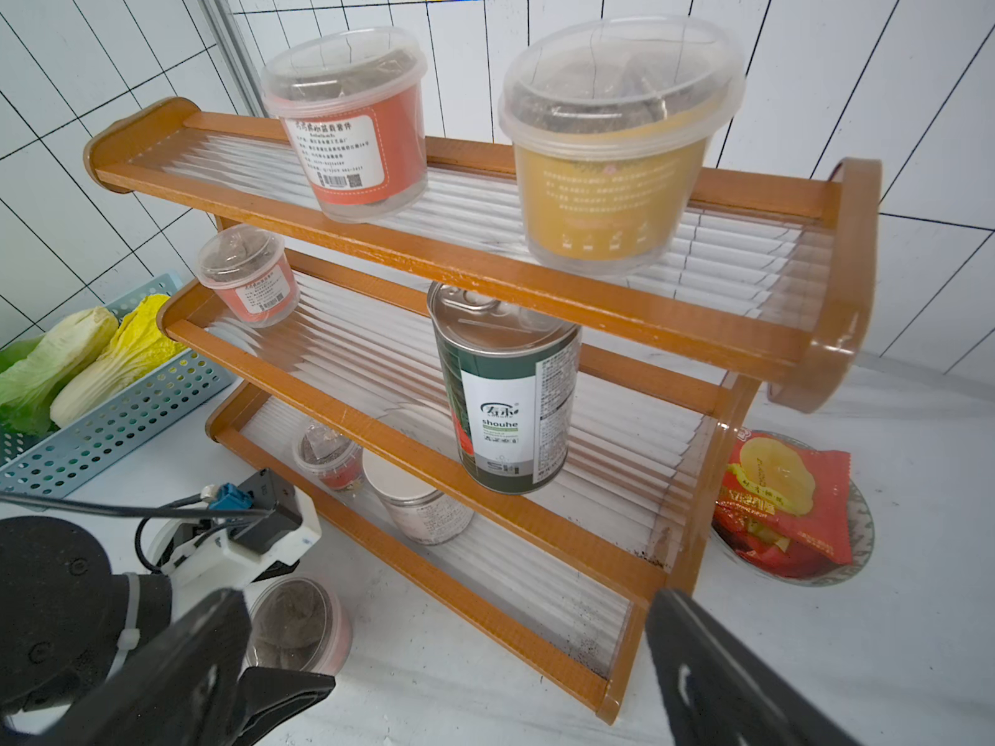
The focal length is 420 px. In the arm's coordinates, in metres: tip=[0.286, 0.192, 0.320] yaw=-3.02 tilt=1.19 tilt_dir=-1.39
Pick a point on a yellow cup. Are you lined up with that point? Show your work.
Yellow cup: at (609, 148)
Where the gripper would land if it went straight down: (506, 725)
Gap right in the picture ≈ 0.056 m
Gap up in the picture ≈ 0.109 m
Picture right, in the arm's axes = (cos(yaw), sin(yaw)) = (cos(-3.02), sin(-3.02)) = (-0.993, -0.121)
Picture up, in the arm's axes = (-sin(yaw), cos(yaw)) = (0.121, -0.993)
Move = gap right * picture right + gap up * picture up = 0.056 * (-0.993, -0.121) + 0.109 * (0.121, -0.993) = (-0.042, -0.115) m
Target = tip + move = (0.286, 0.192) + (-0.042, -0.115) = (0.244, 0.077) m
Length of the move = sqrt((-0.042)^2 + (-0.115)^2) = 0.122 m
Lined up (within 0.02 m)? 0.122 >= 0.02, so no
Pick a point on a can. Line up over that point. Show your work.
Can: at (506, 400)
Where the gripper would land if it went straight down: (506, 725)
Gap right in the picture ≈ 0.019 m
Gap up in the picture ≈ 0.098 m
Picture right, in the arm's axes = (cos(yaw), sin(yaw)) = (cos(-3.02), sin(-3.02)) = (-0.993, -0.121)
Picture up, in the arm's axes = (-sin(yaw), cos(yaw)) = (0.121, -0.993)
Move = gap right * picture right + gap up * picture up = 0.019 * (-0.993, -0.121) + 0.098 * (0.121, -0.993) = (-0.007, -0.100) m
Target = tip + move = (0.286, 0.192) + (-0.007, -0.100) = (0.279, 0.092) m
Length of the move = sqrt((-0.007)^2 + (-0.100)^2) = 0.100 m
Lined up before the move (within 0.02 m)? 0.100 >= 0.02, so no
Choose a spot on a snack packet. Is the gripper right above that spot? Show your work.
Snack packet: at (785, 504)
Where the gripper would land if it went straight down: (506, 725)
Gap right in the picture ≈ 0.230 m
Gap up in the picture ≈ 0.122 m
Picture right, in the arm's axes = (cos(yaw), sin(yaw)) = (cos(-3.02), sin(-3.02)) = (-0.993, -0.121)
Picture up, in the arm's axes = (-sin(yaw), cos(yaw)) = (0.121, -0.993)
Move = gap right * picture right + gap up * picture up = 0.230 * (-0.993, -0.121) + 0.122 * (0.121, -0.993) = (-0.214, -0.149) m
Target = tip + move = (0.286, 0.192) + (-0.214, -0.149) = (0.072, 0.043) m
Length of the move = sqrt((-0.214)^2 + (-0.149)^2) = 0.261 m
Lined up (within 0.02 m)? 0.261 >= 0.02, so no
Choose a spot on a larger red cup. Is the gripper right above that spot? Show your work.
Larger red cup: at (358, 122)
Where the gripper would land if it went straight down: (506, 725)
Gap right in the picture ≈ -0.037 m
Gap up in the picture ≈ 0.178 m
Picture right, in the arm's axes = (cos(yaw), sin(yaw)) = (cos(-3.02), sin(-3.02)) = (-0.993, -0.121)
Picture up, in the arm's axes = (-sin(yaw), cos(yaw)) = (0.121, -0.993)
Move = gap right * picture right + gap up * picture up = -0.037 * (-0.993, -0.121) + 0.178 * (0.121, -0.993) = (0.058, -0.172) m
Target = tip + move = (0.286, 0.192) + (0.058, -0.172) = (0.344, 0.020) m
Length of the move = sqrt(0.058^2 + (-0.172)^2) = 0.182 m
Lined up (within 0.02 m)? 0.182 >= 0.02, so no
